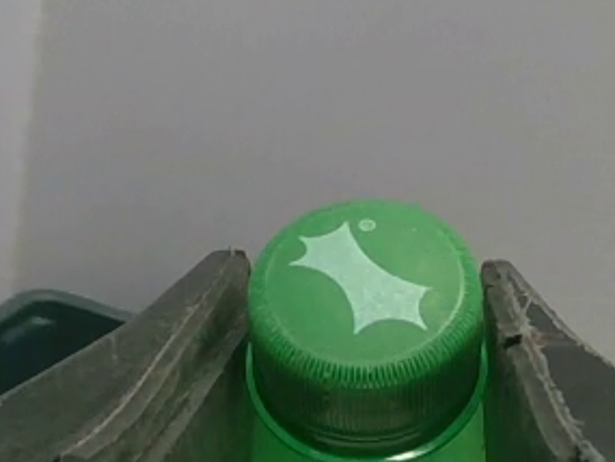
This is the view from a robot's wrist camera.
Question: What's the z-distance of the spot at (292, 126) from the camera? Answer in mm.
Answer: 570 mm.

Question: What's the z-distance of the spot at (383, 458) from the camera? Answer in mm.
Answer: 118 mm.

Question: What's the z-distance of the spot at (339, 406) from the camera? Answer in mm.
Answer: 112 mm.

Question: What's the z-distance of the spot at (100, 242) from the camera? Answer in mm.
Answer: 635 mm.

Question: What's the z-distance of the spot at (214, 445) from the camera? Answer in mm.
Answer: 112 mm.

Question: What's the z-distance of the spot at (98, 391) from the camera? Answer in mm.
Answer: 92 mm.

